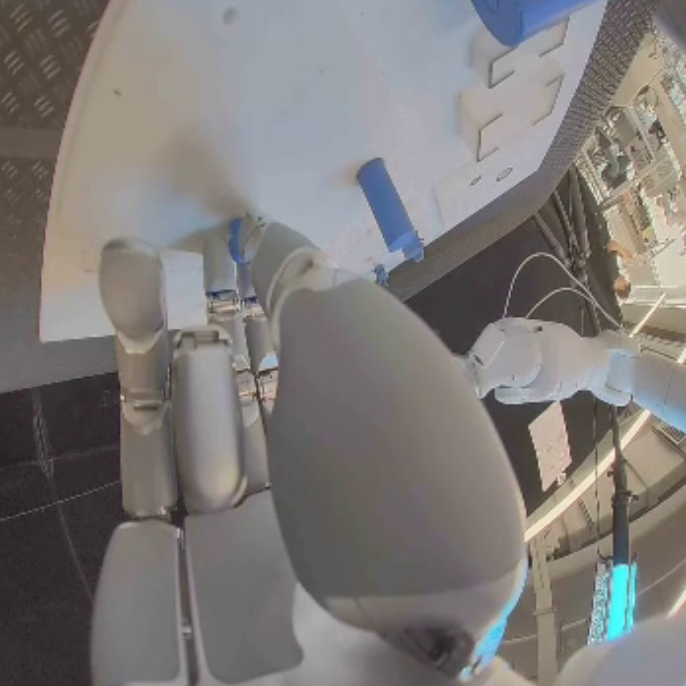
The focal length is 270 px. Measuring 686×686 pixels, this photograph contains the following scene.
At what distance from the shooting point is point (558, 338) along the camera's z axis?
0.347 meters

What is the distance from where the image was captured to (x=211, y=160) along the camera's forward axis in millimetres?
90

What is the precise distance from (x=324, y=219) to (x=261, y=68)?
0.370 ft

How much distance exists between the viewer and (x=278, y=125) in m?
0.093

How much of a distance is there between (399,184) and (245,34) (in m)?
0.145

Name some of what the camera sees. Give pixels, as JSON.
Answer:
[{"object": "small blue peg", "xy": [235, 241]}]

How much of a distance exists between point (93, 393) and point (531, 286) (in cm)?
129.6

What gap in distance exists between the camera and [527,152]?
0.223m

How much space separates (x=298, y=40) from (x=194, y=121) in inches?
1.69

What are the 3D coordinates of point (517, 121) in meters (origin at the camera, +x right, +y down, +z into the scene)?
(0.115, -0.111, 0.127)

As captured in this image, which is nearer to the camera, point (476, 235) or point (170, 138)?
point (170, 138)

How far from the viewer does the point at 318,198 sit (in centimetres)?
15.3

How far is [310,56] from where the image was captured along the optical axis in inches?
2.83

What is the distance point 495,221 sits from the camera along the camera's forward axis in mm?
460

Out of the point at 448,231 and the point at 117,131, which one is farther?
the point at 448,231

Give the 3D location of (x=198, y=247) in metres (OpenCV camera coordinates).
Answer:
(-0.083, -0.044, 0.135)

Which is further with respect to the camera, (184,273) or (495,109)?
(184,273)

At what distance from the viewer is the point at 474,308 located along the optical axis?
0.770m
